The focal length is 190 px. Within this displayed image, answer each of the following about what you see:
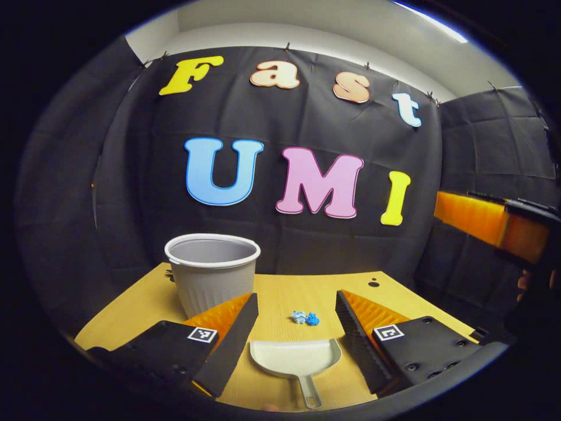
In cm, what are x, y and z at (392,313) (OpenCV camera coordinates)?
(5.9, 6.3, 7.2)

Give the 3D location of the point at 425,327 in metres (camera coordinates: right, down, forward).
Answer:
(0.062, 0.058, 0.046)

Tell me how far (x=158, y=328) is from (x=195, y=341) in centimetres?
2.2

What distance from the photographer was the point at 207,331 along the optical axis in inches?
2.47

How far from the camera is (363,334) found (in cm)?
6.0

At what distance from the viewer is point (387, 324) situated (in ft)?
0.208

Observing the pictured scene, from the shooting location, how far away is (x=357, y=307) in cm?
8.8

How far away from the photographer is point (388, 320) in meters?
0.067

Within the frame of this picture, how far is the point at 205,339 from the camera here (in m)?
0.056

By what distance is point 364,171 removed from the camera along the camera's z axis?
0.633 meters

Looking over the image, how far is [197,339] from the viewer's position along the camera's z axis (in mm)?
54
